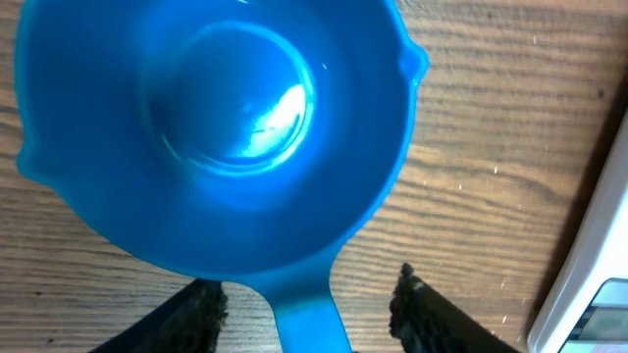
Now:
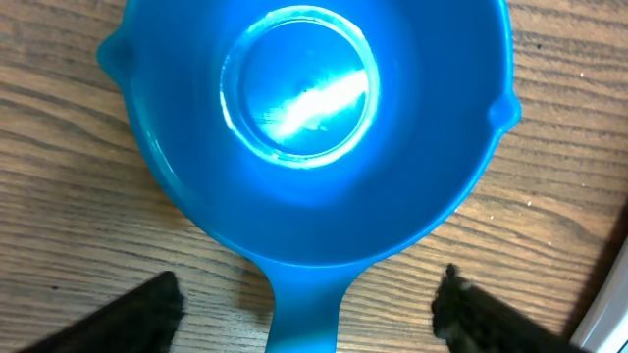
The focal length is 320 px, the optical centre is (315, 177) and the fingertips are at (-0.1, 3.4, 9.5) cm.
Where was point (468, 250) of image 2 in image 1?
[440, 221]
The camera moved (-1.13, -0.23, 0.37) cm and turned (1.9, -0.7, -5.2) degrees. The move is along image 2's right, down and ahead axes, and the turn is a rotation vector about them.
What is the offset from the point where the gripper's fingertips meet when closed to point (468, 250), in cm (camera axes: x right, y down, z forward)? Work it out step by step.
Same point in image 1: (440, 221)
Lens distortion: small
Without the rotation = (440, 221) rotated by (-1.9, 0.7, 5.2) degrees = (440, 244)
Parallax in x = 440 − 468 = -28 px
Pixels from centre = 440 − 315 = 125 px
Depth = (focal length × move right − pixels from centre × move ahead) / parallax = (320 × (-1.13) − 125 × 0.37) / (-28) = (-361.6 − 46.25) / (-28) = -407.85 / (-28) = 14.6 cm
Right of the camera = (x − centre x) × depth / focal length = (468 − 315) × 14.6 / 320 = 7.0 cm
Down from the camera = (y − centre y) × depth / focal length = (250 − 177) × 14.6 / 320 = 3.3 cm
From the fingertips = (right, down, depth) − fingertips = (7.0, 3.3, 14.6) − (-0.1, 3.4, 9.5) = (7.1, -0.1, 5.1) cm
Between the fingers? no
